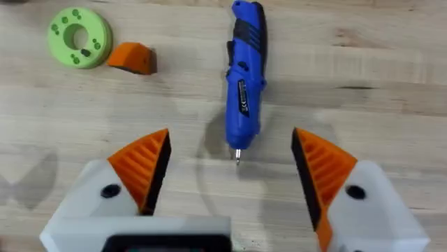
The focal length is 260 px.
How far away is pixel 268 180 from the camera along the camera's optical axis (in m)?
0.389

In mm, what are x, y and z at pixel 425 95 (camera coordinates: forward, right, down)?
(367, 285, -37)

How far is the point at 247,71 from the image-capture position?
341 mm

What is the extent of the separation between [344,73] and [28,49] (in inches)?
19.02

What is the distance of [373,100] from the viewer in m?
0.372

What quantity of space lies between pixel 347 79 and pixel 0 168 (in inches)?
22.10

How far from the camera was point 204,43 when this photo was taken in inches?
15.02

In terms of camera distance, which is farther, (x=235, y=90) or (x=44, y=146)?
(x=44, y=146)

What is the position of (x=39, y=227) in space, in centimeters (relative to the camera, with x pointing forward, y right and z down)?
(41.7, -30.7, 17.3)

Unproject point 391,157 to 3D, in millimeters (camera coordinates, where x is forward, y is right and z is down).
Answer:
(375, 242, 52)

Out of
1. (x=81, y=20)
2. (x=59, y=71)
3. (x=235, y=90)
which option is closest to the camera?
(x=235, y=90)

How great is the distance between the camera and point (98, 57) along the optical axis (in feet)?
1.224

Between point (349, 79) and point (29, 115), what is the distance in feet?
1.624

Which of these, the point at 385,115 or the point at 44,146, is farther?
the point at 44,146

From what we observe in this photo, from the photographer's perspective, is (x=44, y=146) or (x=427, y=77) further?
(x=44, y=146)

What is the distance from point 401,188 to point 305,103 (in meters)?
0.189

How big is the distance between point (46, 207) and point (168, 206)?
0.662ft

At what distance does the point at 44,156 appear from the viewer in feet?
1.338

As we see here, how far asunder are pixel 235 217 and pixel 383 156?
0.782ft

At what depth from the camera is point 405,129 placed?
0.372 metres

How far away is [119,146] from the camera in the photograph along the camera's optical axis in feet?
1.311

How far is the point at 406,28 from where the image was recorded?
36.3 centimetres

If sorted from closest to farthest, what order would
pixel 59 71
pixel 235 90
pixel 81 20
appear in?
pixel 235 90
pixel 81 20
pixel 59 71
